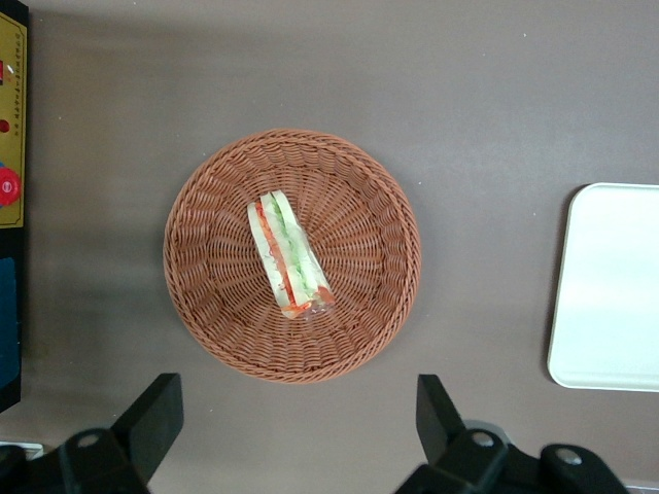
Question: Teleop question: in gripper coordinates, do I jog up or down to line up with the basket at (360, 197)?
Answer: up

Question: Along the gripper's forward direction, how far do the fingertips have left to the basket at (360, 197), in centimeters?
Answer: around 32.9 cm

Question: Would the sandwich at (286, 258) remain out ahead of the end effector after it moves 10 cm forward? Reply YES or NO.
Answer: YES

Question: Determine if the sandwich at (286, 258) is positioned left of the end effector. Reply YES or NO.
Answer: YES

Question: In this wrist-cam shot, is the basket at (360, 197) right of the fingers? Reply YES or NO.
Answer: YES

